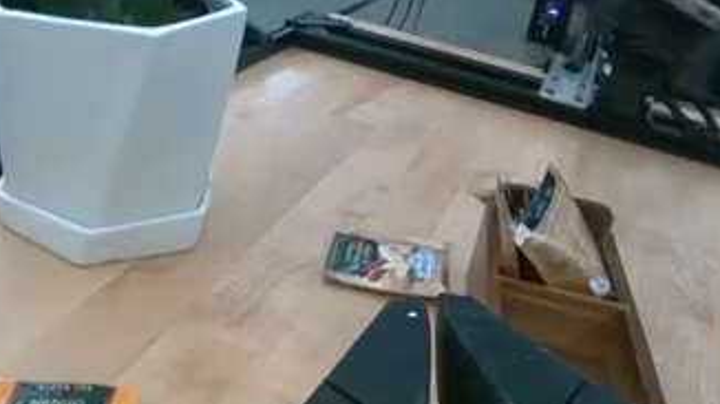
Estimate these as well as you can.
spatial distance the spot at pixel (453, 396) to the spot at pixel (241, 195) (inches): 16.3
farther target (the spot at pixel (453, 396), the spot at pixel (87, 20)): spot at pixel (87, 20)
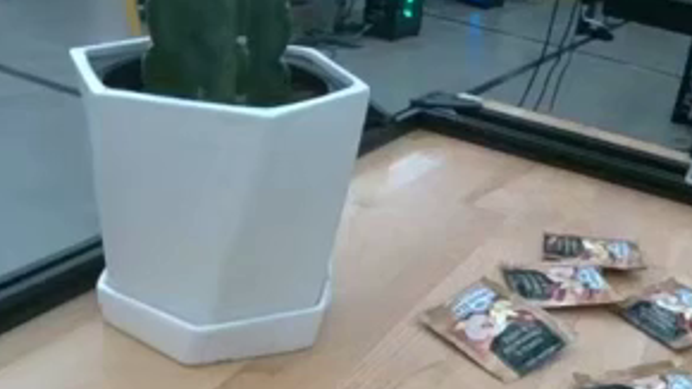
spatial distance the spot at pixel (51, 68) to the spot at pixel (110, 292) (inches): 126.8
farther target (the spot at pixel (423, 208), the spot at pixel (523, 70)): spot at pixel (523, 70)
